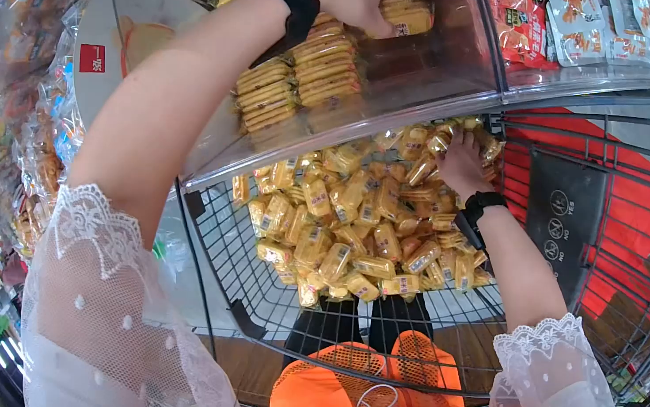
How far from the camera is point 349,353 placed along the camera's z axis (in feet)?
1.439

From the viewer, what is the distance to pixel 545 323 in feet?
0.552

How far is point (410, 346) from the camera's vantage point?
1.406 feet

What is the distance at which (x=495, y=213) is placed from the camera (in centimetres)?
29.9

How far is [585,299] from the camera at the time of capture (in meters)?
0.245

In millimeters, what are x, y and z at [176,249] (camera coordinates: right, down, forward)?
(-557, 168, 898)

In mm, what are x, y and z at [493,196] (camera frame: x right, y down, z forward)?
(219, -9, 308)

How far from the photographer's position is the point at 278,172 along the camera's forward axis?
1.622ft

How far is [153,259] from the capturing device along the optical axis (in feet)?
2.758

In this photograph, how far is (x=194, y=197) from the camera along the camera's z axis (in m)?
0.396

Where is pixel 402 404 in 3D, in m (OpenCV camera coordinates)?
(0.095, 0.275, 0.283)

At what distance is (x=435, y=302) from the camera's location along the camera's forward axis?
94.4cm
